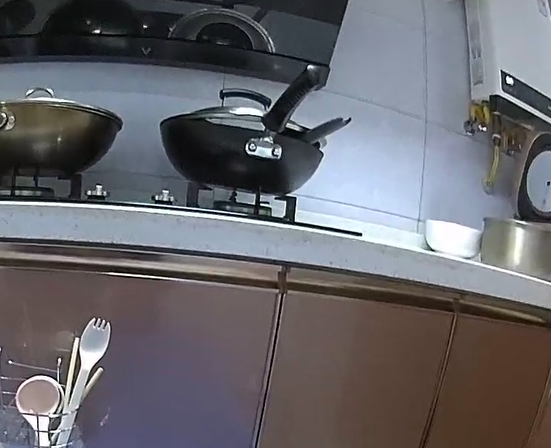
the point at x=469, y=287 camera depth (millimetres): 643
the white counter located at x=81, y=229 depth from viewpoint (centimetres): 48.9
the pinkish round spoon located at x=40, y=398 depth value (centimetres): 39.9
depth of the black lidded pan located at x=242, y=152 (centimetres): 75.1
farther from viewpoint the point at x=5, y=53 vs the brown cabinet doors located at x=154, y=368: point at x=5, y=53
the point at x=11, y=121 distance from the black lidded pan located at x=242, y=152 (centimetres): 37.6
